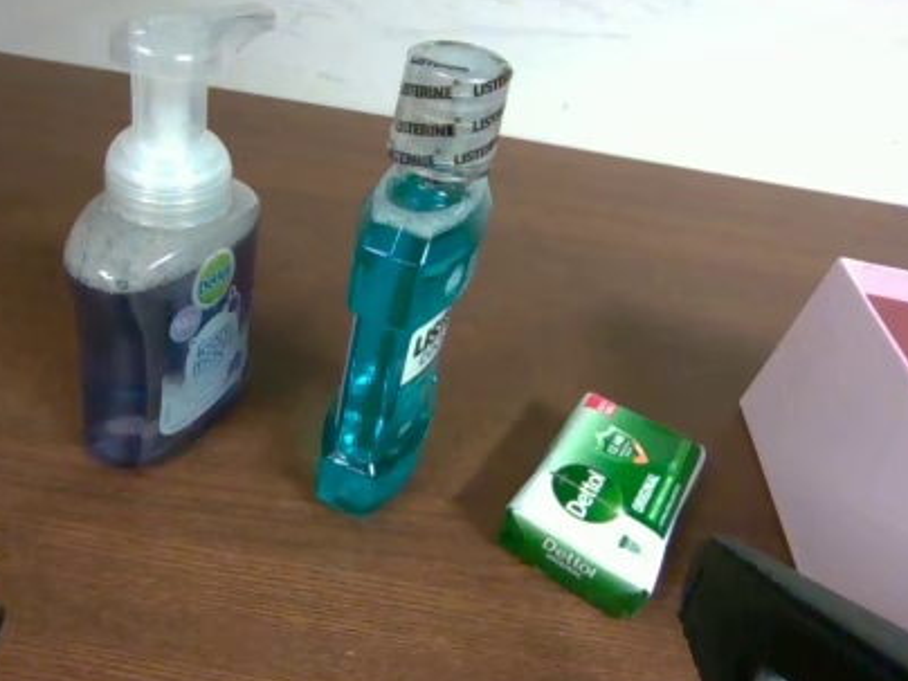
From the gripper's fingertips, which is farther away: the teal mouthwash bottle at (403, 275) or the soap pump bottle at (165, 255)?
[a] the soap pump bottle [b] the teal mouthwash bottle
-> a
Please say which way the green-and-white soap carton at (605, 504) must be moved horizontally for it to be centred in this photo.
[a] right [b] left
-> b
Would the gripper fingertips undershoot the green-and-white soap carton at (605, 504) given a forward move of 0.06 m?
[a] No [b] Yes
-> b
Image-space vertical direction needed to move the teal mouthwash bottle at (403, 275) onto the green-and-white soap carton at (605, 504): up or down?
[a] up [b] down
-> b
